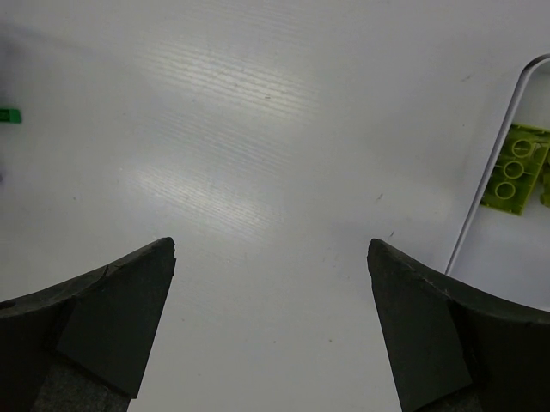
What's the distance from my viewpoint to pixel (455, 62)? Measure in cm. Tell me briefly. The distance between the lens and pixel (455, 62) is 26.1 centimetres.
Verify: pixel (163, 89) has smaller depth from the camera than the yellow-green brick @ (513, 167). No.
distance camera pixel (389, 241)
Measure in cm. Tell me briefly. From where the picture was taken, pixel (389, 241) is about 30.1 centimetres away.
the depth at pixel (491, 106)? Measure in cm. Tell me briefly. The depth of pixel (491, 106) is 26.1 centimetres.
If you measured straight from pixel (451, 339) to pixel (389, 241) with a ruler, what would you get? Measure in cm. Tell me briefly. The direct distance between pixel (451, 339) and pixel (389, 241) works out to 23.3 centimetres.
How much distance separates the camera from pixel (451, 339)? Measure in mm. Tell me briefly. The depth of pixel (451, 339) is 75 millimetres.
